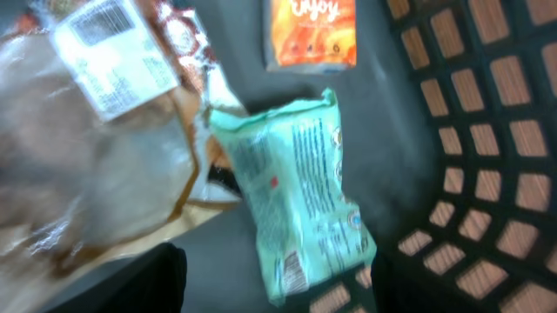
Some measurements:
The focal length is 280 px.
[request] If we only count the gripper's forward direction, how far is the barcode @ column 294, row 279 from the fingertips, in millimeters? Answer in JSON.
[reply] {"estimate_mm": 52}
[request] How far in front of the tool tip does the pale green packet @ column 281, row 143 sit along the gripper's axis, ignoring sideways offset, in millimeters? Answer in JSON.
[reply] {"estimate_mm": 74}
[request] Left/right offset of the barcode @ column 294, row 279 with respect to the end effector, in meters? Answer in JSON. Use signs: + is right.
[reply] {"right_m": 0.010}
